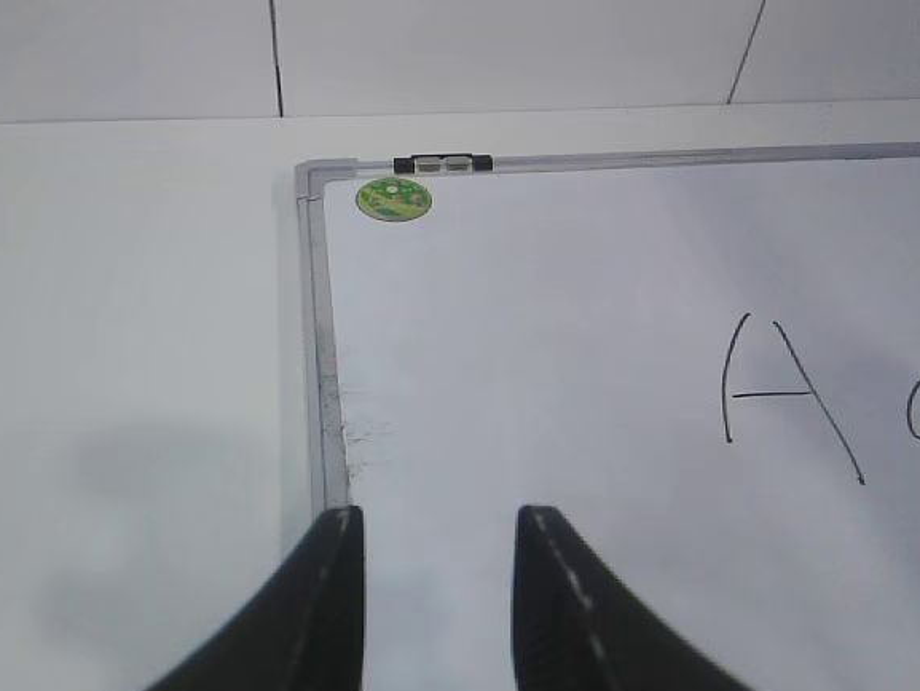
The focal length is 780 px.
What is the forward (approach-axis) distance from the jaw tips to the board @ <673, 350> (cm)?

34.5 cm ahead.

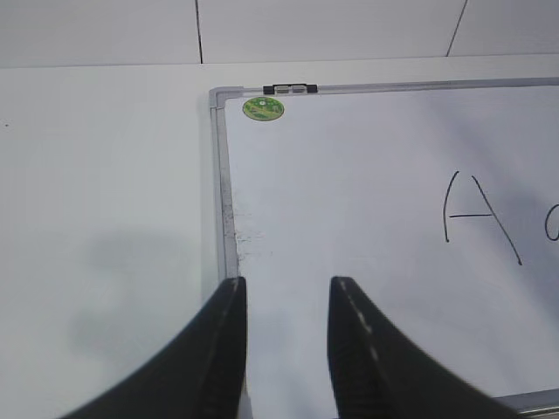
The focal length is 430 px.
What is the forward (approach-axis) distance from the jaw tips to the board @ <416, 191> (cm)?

34.4 cm ahead.

